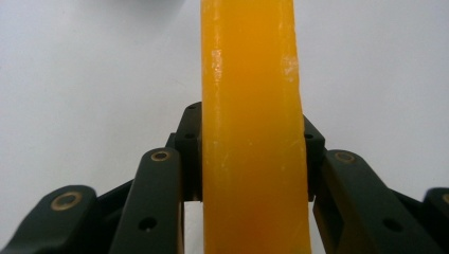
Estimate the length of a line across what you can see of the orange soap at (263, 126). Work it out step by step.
Physical size ~ 3.4 cm
Edges: (202, 128), (303, 125)
Size in pixels = sqrt((303 - 202)**2 + (128 - 125)**2) = 101 px
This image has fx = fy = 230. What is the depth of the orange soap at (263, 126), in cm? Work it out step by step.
Depth = focal length * physical size / size in pixels = 230 * 3.4 / 101 = 7.7 cm
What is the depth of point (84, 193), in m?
0.062
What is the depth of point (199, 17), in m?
0.178
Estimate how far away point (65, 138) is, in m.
0.172
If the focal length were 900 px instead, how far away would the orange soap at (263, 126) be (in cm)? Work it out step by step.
Depth = focal length * physical size / size in pixels = 900 * 3.4 / 101 = 30.3 cm
